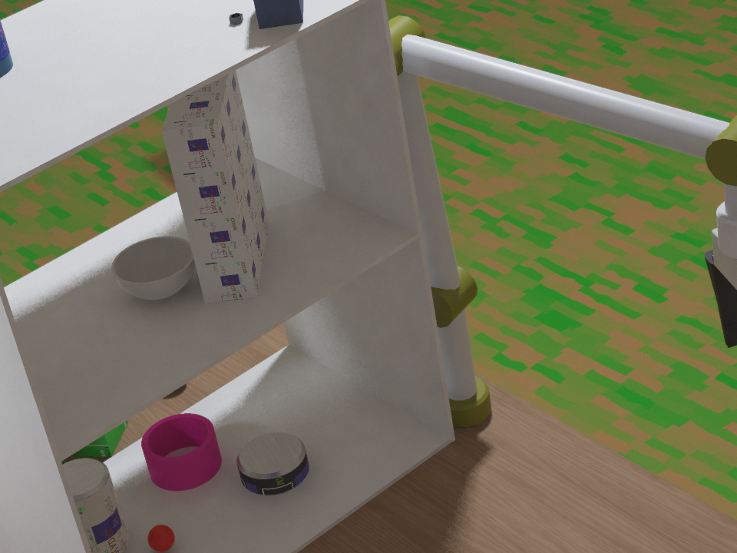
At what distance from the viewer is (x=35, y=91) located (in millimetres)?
1661

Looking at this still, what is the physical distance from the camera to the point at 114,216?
4.360m

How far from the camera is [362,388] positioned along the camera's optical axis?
2178mm

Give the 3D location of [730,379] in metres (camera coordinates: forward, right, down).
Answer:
(3.433, 0.738, 0.209)

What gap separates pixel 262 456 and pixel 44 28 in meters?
0.585

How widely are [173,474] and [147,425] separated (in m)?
0.158

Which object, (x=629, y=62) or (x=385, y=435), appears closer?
(x=385, y=435)

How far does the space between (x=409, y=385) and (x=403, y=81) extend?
42.3 cm

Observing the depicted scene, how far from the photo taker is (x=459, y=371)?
2.054 meters

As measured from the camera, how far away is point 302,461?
202.7 centimetres

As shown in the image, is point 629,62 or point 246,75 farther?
point 629,62

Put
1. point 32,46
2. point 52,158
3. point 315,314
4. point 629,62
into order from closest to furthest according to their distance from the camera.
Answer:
point 52,158 < point 32,46 < point 315,314 < point 629,62

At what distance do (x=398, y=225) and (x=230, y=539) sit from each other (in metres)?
0.419

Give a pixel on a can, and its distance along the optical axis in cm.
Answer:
(272, 464), 202.3 cm

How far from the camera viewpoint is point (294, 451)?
2037mm

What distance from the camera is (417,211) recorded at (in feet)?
6.191

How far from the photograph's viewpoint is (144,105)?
159.9 cm

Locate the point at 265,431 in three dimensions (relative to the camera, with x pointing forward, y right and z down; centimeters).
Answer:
(213.5, -13.1, 19.6)
